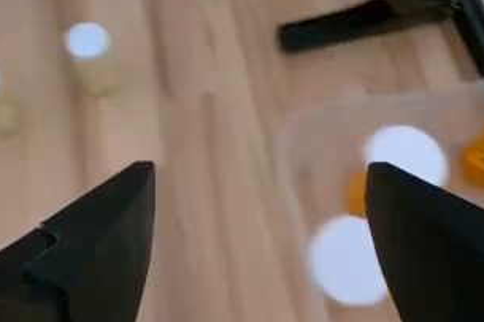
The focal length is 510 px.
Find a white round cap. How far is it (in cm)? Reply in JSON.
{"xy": [346, 275], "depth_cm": 26.3}
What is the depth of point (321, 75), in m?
0.396
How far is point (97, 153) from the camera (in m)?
0.358
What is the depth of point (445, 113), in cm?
35.0
